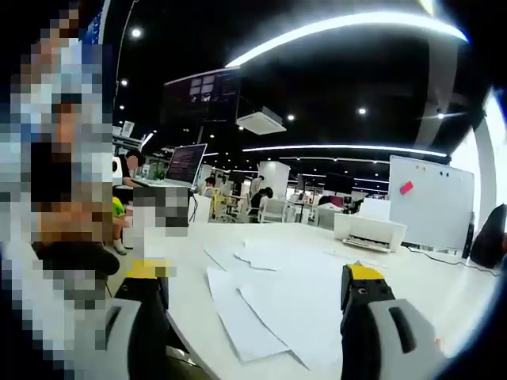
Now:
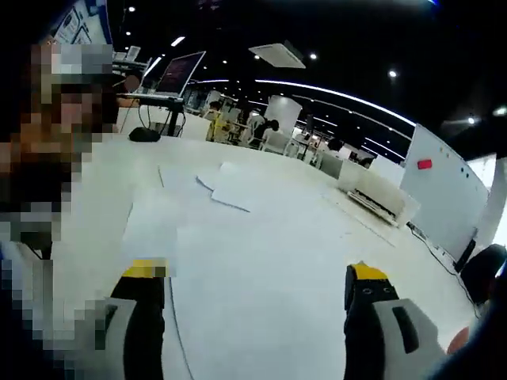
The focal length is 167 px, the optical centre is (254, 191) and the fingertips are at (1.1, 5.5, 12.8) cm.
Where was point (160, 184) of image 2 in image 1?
[215, 263]
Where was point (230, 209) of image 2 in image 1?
[266, 272]
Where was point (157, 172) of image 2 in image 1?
[206, 255]
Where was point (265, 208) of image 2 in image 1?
[286, 266]
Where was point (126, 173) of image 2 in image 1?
[187, 258]
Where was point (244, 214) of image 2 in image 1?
[276, 274]
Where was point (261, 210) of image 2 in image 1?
[286, 268]
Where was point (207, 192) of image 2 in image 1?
[246, 264]
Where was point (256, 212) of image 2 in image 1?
[283, 271]
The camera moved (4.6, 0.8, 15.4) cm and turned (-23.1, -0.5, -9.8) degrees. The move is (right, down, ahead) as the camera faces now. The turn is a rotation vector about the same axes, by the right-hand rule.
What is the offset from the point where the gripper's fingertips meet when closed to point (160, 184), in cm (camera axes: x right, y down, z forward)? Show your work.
In image 1: (215, 263)
Lens distortion: too large to triangulate
Depth by eye ≈ 22.9 cm
Right of the camera ≈ -14.6 cm
Down from the camera ≈ -1.1 cm
Offset = (right, down, depth) - fingertips = (-14.6, -1.1, 22.9) - (1.1, 5.5, 12.8) = (-15.7, -6.6, 10.1) cm
Between the fingers? no
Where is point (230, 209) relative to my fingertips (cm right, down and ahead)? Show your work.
In image 1: (266, 272)
Lens distortion: small
Without the rotation = (266, 272) rotated by (23.1, 0.5, 9.8) degrees = (259, 200)
Parallax in x = 259 - 230 = 29 px
Pixels from centre = 259 - 254 = 5 px
Depth = (focal length · move right - pixels from centre · move ahead) / parallax = (167 · 4.6 - 5 · 15.4) / 29 = (768.2 - 77) / 29 = 691.2 / 29 = 23.8 cm
Right of the camera = (x - centre x) · depth / focal length = (230 - 254) · 23.8 / 167 = -3.4 cm
Down from the camera = (y - centre y) · depth / focal length = (209 - 191) · 23.8 / 167 = 2.6 cm
Offset = (right, down, depth) - fingertips = (-3.4, 2.6, 23.8) - (1.1, 5.5, 12.8) = (-4.5, -2.9, 11.0) cm
Between the fingers? no
